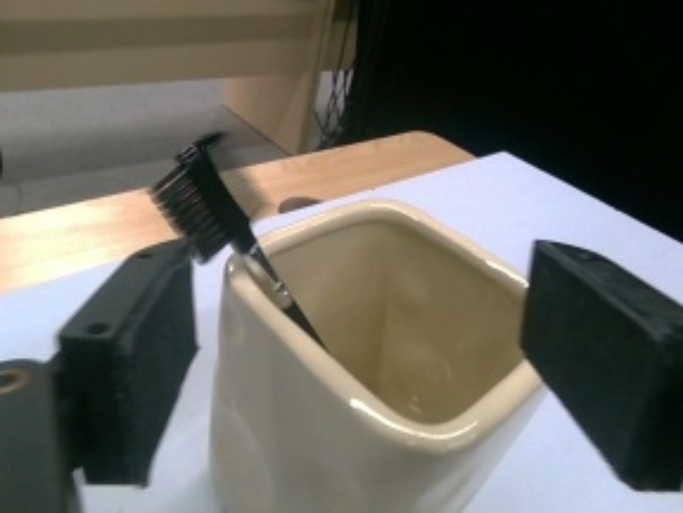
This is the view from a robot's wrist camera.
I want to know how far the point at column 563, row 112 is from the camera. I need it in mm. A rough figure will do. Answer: about 1125 mm
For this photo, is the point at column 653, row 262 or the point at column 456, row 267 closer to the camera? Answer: the point at column 456, row 267
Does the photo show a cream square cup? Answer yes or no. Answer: yes
